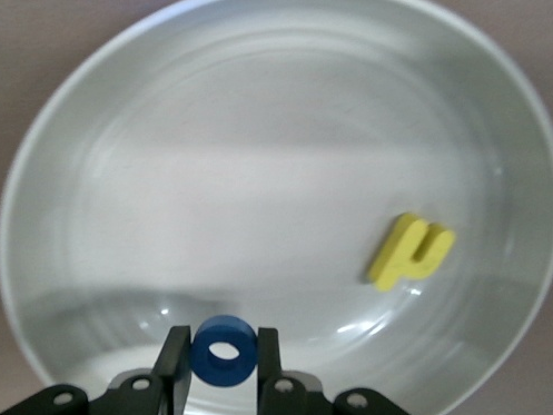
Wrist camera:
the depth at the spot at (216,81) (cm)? 14.2 cm
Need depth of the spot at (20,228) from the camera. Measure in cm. 13.5 cm
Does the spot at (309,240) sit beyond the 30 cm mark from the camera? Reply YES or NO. NO
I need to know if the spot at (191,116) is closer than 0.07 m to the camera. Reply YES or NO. NO
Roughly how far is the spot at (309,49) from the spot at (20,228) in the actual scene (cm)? 11.1 cm
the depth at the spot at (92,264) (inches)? 6.3 in
